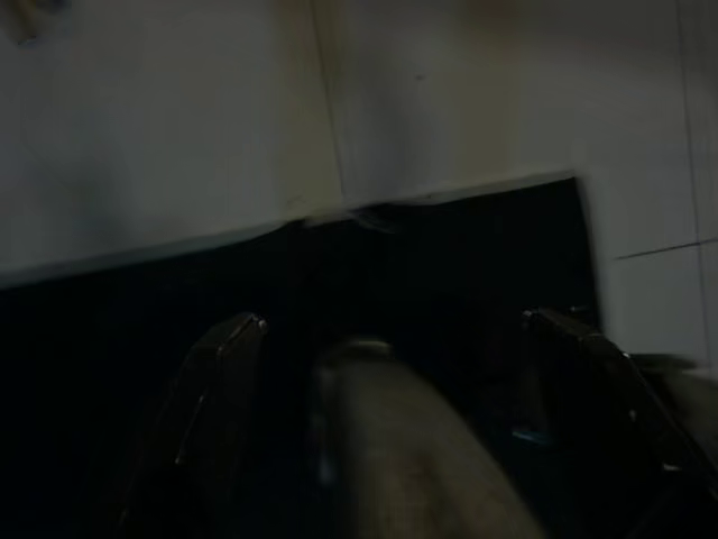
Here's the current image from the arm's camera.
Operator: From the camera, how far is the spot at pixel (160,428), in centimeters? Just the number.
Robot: 6.7
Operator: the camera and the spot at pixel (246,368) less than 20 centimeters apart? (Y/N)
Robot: Y.
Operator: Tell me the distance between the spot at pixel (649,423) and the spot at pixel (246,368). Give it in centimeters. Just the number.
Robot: 7.4
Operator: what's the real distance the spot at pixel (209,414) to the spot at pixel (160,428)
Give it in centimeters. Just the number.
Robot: 0.8
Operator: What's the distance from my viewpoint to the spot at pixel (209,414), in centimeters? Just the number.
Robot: 7.4
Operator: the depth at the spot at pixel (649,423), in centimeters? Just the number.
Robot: 7.0
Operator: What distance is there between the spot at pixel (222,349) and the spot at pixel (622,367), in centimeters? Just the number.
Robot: 7.2
